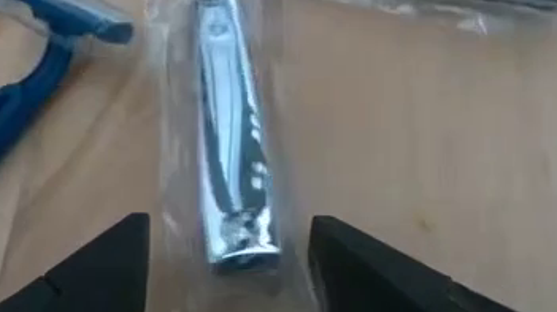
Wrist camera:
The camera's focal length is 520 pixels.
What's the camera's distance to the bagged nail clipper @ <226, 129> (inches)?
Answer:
4.6
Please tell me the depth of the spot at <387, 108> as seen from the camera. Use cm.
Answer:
12.9
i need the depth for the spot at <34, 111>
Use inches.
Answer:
5.0
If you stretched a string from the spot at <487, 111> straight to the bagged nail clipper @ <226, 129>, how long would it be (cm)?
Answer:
6.1
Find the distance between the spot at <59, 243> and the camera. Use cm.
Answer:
11.6
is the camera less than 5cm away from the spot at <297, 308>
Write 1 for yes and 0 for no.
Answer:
0
